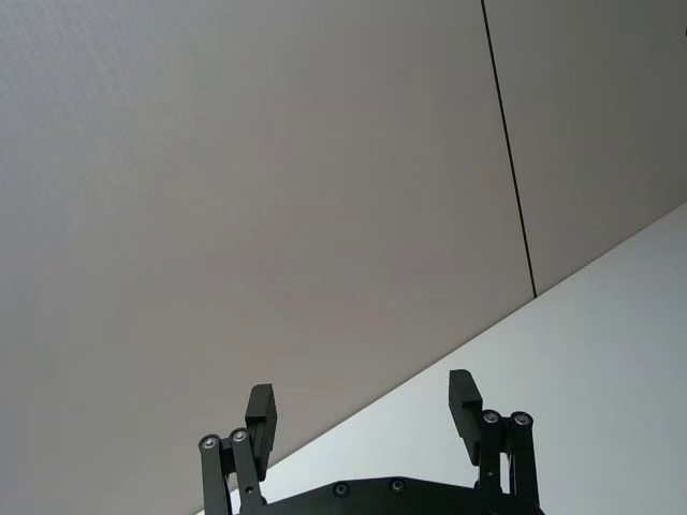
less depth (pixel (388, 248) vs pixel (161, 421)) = pixel (161, 421)
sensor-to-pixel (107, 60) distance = 0.29 m
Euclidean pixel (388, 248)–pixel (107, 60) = 0.27 m
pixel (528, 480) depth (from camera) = 0.13 m
